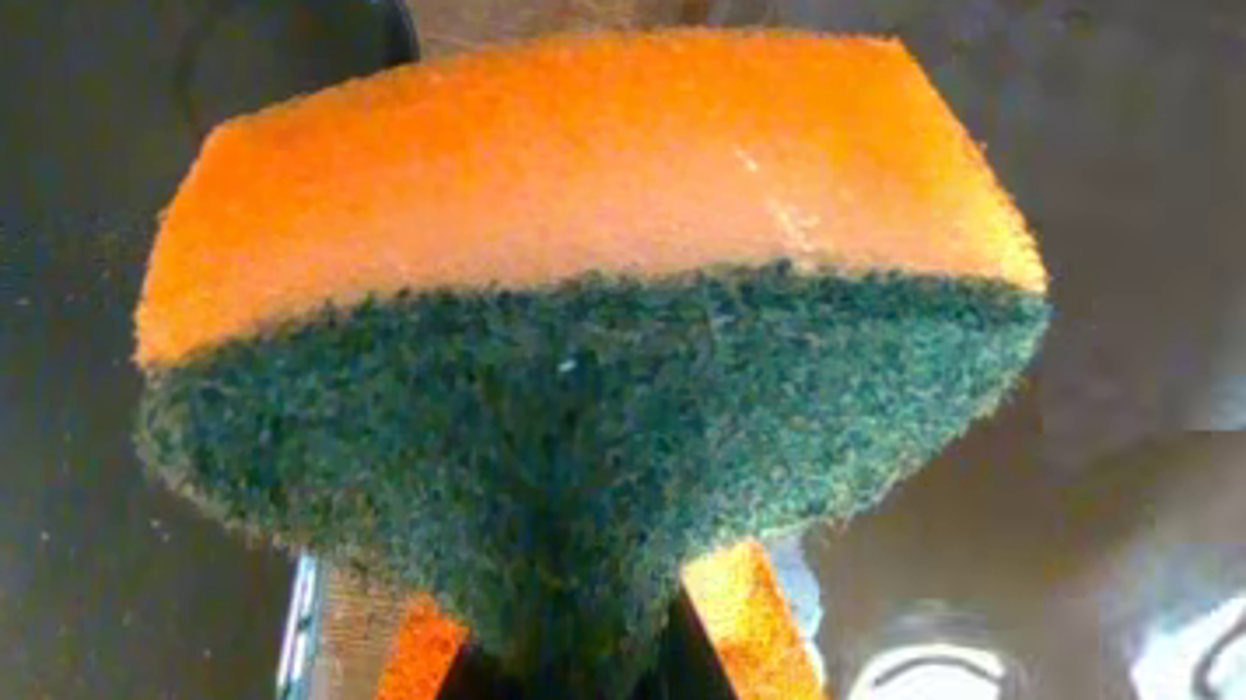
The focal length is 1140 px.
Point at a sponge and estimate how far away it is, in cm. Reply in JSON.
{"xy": [600, 288], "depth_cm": 6.2}
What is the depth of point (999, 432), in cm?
28.7
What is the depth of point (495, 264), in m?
0.062
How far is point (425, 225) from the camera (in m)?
0.064
